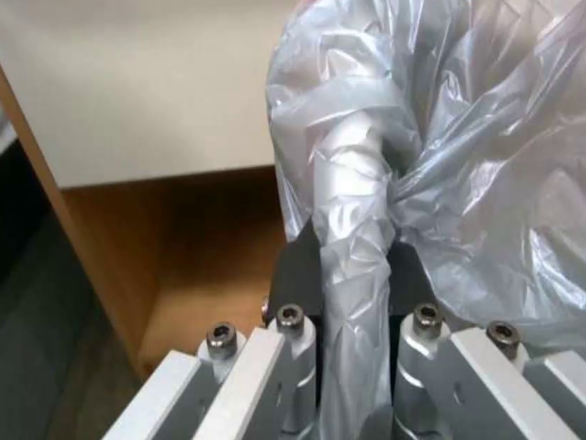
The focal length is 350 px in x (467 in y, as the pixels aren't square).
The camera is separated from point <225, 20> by 10 in.
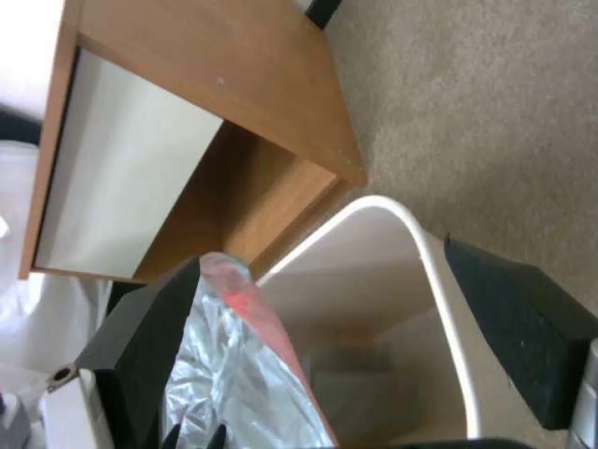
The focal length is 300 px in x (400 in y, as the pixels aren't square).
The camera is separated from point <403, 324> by 17 in.
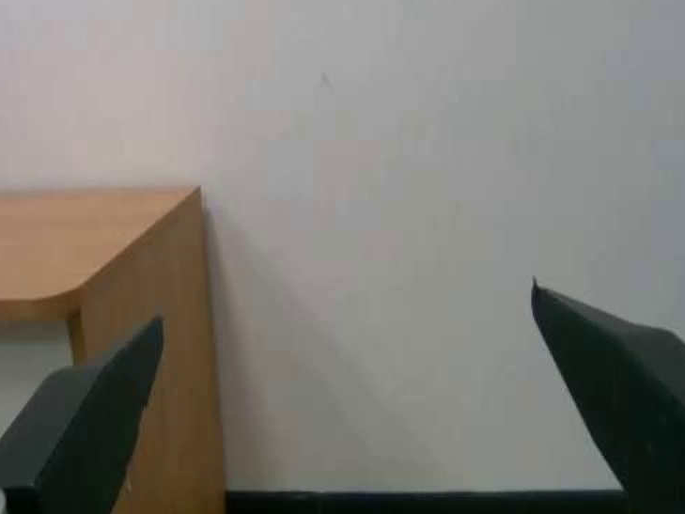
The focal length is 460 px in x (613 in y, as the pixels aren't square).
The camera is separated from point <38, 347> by 13 in.
